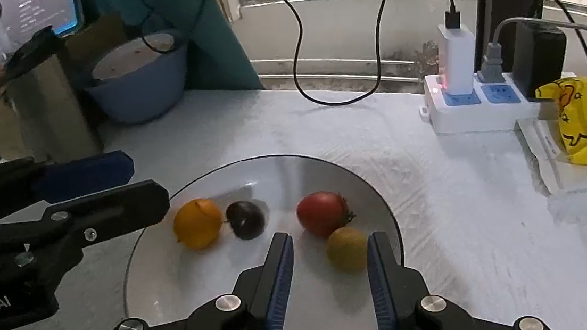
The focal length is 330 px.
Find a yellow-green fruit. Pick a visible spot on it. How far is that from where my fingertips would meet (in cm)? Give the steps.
Where the fingertips would meet: at (331, 245), depth ≈ 12.9 cm
Yellow-green fruit: at (347, 249), depth ≈ 18.1 cm
Forward = object depth - fingertip depth = 18.1 - 12.9 = 5.2 cm
Right of the fingertips ≈ 0.9 cm
Down from the fingertips ≈ 1.7 cm
Straight-line distance = √(forward² + right² + down²) = √(5.2² + 0.9² + 1.7²) = 5.5 cm
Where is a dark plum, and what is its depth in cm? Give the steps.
Position in the image: (246, 221)
Edges: (235, 201), (257, 236)
Size in the image = √((257 - 235)² + (236 - 201)²) = 41 px
True size ≈ 2.8 cm
Depth = focal length · true size / size in the image = 330 · 2.8 / 41 = 22.5 cm
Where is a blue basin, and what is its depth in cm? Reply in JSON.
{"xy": [141, 83], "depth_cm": 32.2}
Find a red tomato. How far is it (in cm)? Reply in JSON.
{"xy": [322, 214], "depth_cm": 20.1}
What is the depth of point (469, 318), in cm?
7.1
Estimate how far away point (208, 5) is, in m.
0.317
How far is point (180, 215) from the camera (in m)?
0.206
